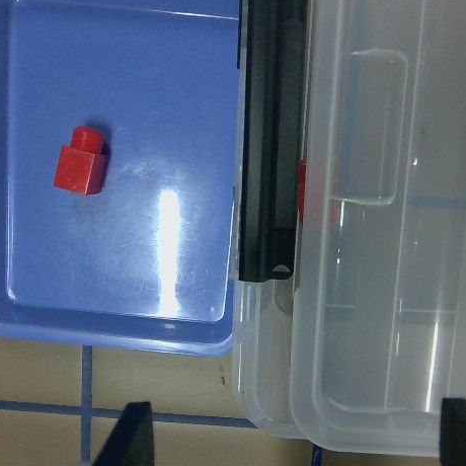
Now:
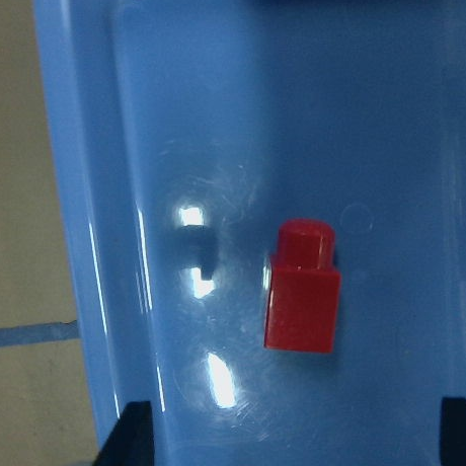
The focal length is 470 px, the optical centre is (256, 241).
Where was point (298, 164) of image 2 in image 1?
[96, 101]
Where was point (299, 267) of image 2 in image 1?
[77, 149]
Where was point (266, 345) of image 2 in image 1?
[55, 186]
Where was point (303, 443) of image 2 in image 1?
[82, 258]
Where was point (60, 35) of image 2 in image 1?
out of view
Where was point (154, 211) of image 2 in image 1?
[18, 112]
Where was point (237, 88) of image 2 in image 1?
[69, 55]
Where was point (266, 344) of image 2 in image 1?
[55, 186]
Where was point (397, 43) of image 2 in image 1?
[154, 46]
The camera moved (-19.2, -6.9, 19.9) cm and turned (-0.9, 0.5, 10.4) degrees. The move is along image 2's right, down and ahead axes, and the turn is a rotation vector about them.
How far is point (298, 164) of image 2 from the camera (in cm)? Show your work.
In image 1: (96, 101)
Lens distortion: small
Corrected for the turn = (96, 101) rotated by (0.9, -0.5, -10.4) degrees = (67, 124)
Parallax in x = 67 - 298 = -231 px
Pixels from centre = 67 - 256 = -189 px
Depth = (focal length × move right - pixels from centre × move ahead) / parallax = (470 × (-19.2) - (-189) × 19.9) / (-231) = (-9024 - (-3761.1)) / (-231) = -5262.9 / (-231) = 22.8 cm
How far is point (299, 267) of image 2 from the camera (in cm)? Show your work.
In image 1: (77, 149)
Lens distortion: small
Corrected for the turn = (77, 149) rotated by (0.9, -0.5, -10.4) degrees = (57, 175)
Parallax in x = 57 - 299 = -242 px
Pixels from centre = 57 - 256 = -199 px
Depth = (focal length × move right - pixels from centre × move ahead) / parallax = (470 × (-19.2) - (-199) × 19.9) / (-242) = (-9024 - (-3960.1)) / (-242) = -5063.9 / (-242) = 20.9 cm
